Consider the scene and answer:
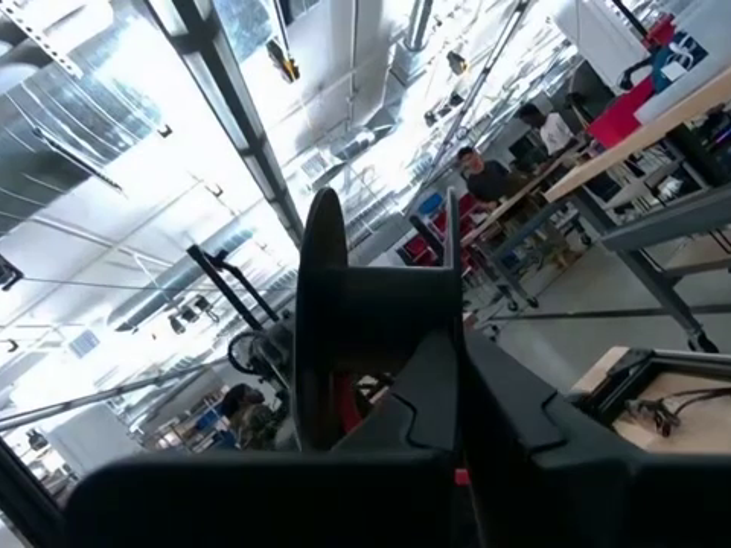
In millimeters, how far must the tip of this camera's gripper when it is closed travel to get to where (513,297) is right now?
4997

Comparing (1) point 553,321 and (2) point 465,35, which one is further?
(2) point 465,35

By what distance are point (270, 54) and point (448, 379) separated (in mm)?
3718

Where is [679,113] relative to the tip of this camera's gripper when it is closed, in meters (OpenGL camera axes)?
(0.793, 0.433, -1.085)

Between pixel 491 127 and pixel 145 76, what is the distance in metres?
3.757

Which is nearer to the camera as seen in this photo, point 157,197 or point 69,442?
point 157,197

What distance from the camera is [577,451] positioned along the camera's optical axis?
5.6 centimetres

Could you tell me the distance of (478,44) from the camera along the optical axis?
5156 millimetres

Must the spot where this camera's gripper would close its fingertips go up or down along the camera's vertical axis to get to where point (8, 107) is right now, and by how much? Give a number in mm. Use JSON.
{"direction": "up", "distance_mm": 701}

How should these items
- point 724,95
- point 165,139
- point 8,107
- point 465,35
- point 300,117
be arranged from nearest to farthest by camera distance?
point 724,95 < point 8,107 < point 165,139 < point 300,117 < point 465,35

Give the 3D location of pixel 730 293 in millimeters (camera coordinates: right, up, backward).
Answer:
(1793, -94, -2254)

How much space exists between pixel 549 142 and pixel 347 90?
1.968 metres

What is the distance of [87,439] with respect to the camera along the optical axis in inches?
177.96

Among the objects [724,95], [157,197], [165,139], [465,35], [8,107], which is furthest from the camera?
[465,35]

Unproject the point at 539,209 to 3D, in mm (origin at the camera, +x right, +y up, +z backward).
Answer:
(1721, 637, -4706)

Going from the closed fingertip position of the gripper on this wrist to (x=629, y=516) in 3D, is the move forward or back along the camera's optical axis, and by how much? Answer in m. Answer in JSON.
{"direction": "back", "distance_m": 0.071}

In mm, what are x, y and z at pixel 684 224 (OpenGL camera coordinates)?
(1049, 163, -1521)

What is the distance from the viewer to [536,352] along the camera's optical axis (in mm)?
3588

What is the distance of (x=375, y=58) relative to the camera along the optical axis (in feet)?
14.625

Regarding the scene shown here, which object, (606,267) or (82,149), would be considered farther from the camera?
(606,267)

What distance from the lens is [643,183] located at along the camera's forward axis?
181.6cm

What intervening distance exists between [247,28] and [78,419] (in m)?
3.733

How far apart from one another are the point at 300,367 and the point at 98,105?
2.754 m

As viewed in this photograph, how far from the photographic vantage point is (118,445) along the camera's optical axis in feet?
15.096

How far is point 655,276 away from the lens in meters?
1.897

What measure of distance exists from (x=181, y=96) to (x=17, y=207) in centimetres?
99.3

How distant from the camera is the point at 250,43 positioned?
2.745 meters
